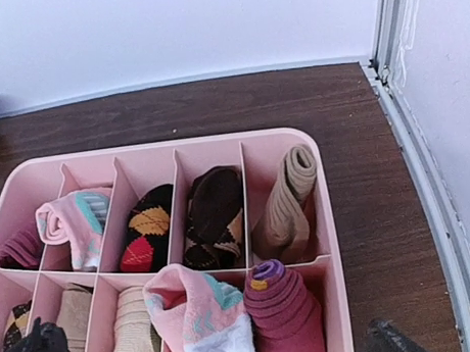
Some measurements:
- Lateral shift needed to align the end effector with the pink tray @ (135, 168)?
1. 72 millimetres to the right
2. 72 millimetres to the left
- 2
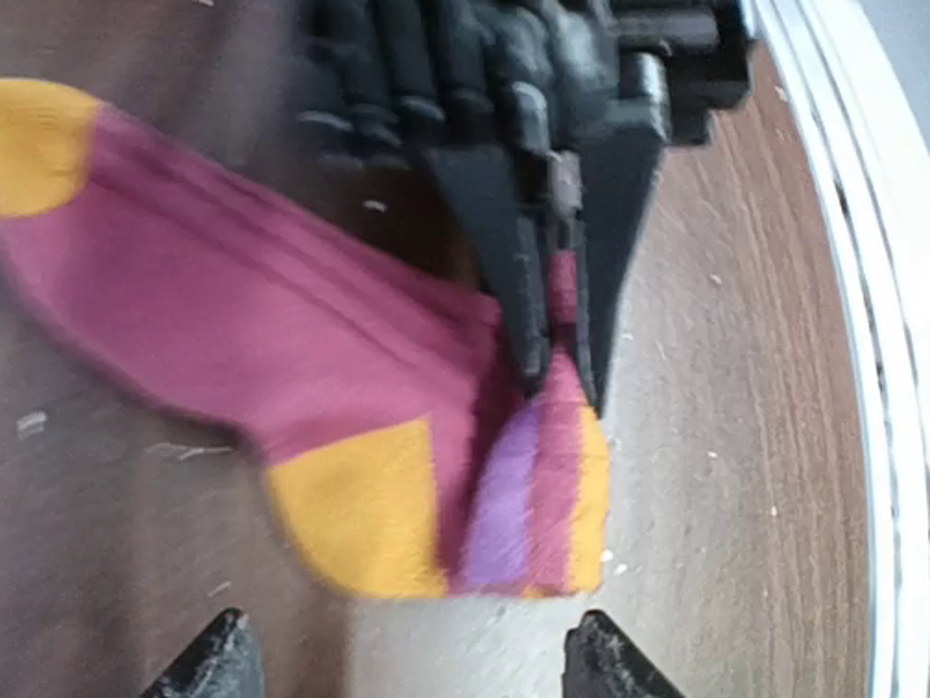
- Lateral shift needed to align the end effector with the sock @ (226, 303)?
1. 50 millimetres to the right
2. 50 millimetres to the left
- 2
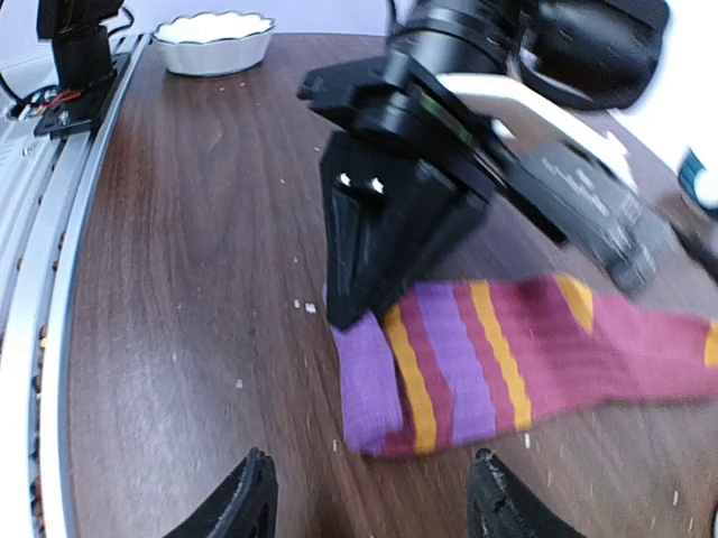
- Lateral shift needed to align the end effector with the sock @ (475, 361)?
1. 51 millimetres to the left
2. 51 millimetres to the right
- 2
